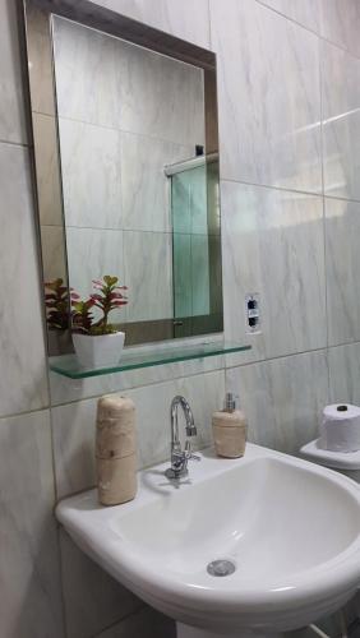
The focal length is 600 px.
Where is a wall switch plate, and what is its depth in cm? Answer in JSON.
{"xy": [253, 313], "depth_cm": 152.3}
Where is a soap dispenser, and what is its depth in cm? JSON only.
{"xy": [230, 430], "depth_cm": 132.5}
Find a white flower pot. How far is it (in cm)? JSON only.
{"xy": [98, 348], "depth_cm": 113.9}
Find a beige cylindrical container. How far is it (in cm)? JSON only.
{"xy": [115, 449], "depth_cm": 112.5}
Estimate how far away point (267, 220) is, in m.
1.552
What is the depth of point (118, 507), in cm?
112.7
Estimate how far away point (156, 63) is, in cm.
130.5
